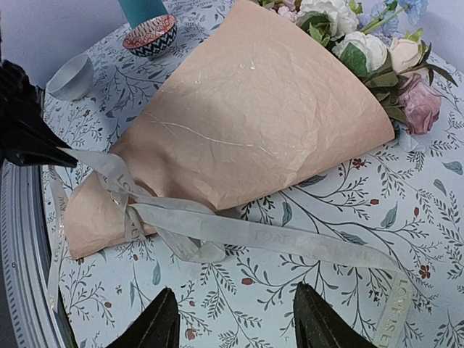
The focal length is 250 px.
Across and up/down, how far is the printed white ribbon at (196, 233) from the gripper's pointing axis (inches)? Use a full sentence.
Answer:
To line the gripper up with the printed white ribbon at (196, 233) in its own frame, it should move 1.4 inches left and 2.4 inches down.
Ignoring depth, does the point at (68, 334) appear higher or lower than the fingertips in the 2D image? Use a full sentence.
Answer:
The point at (68, 334) is lower in the 2D image.
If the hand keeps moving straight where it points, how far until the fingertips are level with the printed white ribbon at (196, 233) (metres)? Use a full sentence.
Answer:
Depth-wise, along the approach, the printed white ribbon at (196, 233) lies in front of the fingers by 0.118 metres.
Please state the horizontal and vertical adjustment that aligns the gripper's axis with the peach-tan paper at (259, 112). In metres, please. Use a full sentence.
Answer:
To center the peach-tan paper at (259, 112) on the tool axis, the gripper moves 0.025 metres right and 0.042 metres up.
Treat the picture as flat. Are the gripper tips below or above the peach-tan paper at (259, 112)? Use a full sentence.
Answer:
In the picture, the gripper tips are below the peach-tan paper at (259, 112).
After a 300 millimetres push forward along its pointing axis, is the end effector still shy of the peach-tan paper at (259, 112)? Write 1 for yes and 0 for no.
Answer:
0
